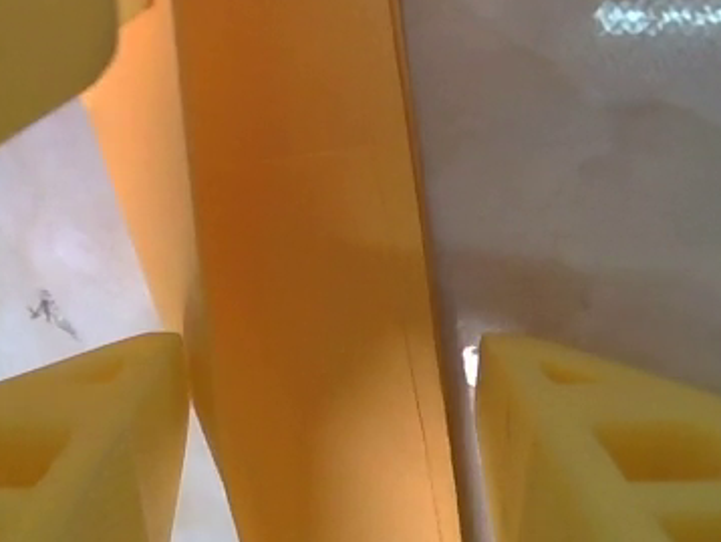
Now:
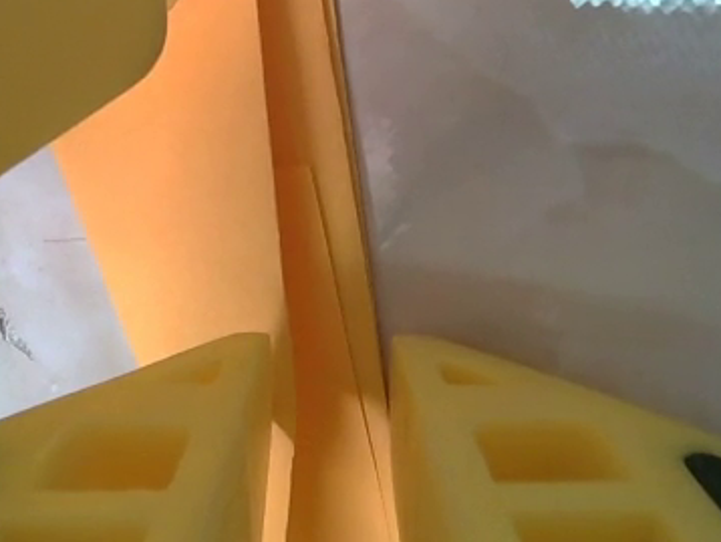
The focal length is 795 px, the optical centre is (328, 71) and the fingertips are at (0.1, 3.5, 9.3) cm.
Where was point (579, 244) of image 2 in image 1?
[610, 197]
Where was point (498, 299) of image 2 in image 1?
[540, 255]
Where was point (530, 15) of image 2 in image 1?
out of view
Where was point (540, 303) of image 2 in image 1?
[577, 256]
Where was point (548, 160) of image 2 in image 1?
[581, 121]
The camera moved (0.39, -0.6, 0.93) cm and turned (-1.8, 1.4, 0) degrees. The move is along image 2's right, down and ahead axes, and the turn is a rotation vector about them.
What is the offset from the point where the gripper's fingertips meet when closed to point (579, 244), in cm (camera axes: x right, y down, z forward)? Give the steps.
In image 1: (610, 197)
Lens distortion: small
Without the rotation = (610, 197) rotated by (1.8, -1.4, 0) degrees = (587, 171)
Disparity in y = 171 - 244 = -73 px
Pixels from centre = 171 - 71 = 100 px
Depth = (focal length × move down - pixels from centre × move ahead) / disparity = (795 × (-0.6) - 100 × 0.93) / (-73) = (-477 - 93) / (-73) = -570 / (-73) = 7.8 cm
Right of the camera = (x - centre x) × depth / focal length = (579 - 328) × 7.8 / 795 = 2.5 cm
Down from the camera = (y - centre y) × depth / focal length = (244 - 71) × 7.8 / 795 = 1.7 cm
Offset = (right, down, depth) - fingertips = (2.5, 1.7, 7.8) - (0.1, 3.5, 9.3) = (2.4, -1.8, -1.5) cm
Between the fingers? no
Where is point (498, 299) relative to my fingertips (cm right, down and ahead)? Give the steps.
In image 1: (540, 255)
Lens distortion: small
Without the rotation = (540, 255) rotated by (1.8, -1.4, 0) degrees = (518, 228)
Disparity in y = 228 - 299 = -71 px
Pixels from centre = 228 - 71 = 157 px
Depth = (focal length × move down - pixels from centre × move ahead) / disparity = (795 × (-0.6) - 157 × 0.93) / (-71) = (-477 - 146.01) / (-71) = -623.01 / (-71) = 8.8 cm
Right of the camera = (x - centre x) × depth / focal length = (498 - 328) × 8.8 / 795 = 1.9 cm
Down from the camera = (y - centre y) × depth / focal length = (299 - 71) × 8.8 / 795 = 2.5 cm
Offset = (right, down, depth) - fingertips = (1.9, 2.5, 8.8) - (0.1, 3.5, 9.3) = (1.8, -1.0, -0.5) cm
Between the fingers? maybe
